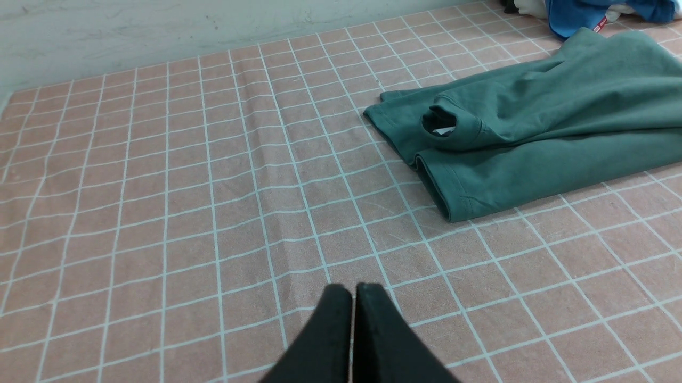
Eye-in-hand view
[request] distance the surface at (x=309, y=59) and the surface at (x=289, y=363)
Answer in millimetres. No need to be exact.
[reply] Roughly 690 mm
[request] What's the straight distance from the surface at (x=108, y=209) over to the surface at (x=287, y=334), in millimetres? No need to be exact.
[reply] Roughly 261 mm
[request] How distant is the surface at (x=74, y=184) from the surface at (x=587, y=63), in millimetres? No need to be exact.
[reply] Roughly 596 mm
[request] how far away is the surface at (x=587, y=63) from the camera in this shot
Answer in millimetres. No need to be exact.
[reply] Roughly 544 mm
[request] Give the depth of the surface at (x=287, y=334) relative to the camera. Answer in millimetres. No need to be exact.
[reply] Roughly 382 mm
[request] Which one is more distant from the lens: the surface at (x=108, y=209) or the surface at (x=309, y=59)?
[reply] The surface at (x=309, y=59)
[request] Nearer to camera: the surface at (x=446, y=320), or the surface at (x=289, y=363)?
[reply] The surface at (x=289, y=363)
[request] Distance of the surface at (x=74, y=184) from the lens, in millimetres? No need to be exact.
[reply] Roughly 551 mm
